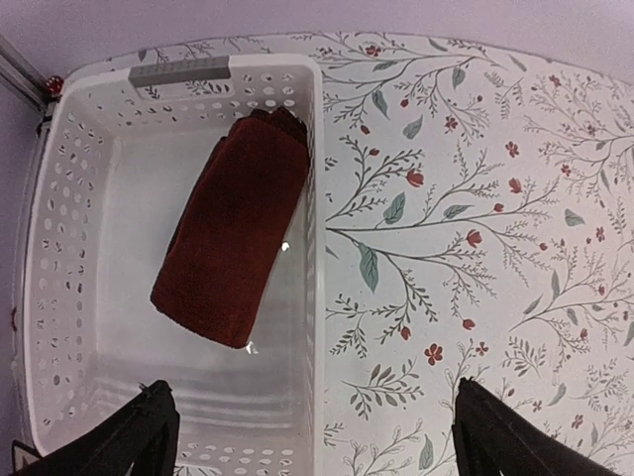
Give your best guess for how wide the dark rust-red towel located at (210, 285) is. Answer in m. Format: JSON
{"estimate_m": 0.07}
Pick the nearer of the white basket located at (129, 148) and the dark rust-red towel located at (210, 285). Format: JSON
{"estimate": "dark rust-red towel"}
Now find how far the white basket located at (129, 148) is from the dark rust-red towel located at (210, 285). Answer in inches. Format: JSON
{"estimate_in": 7}
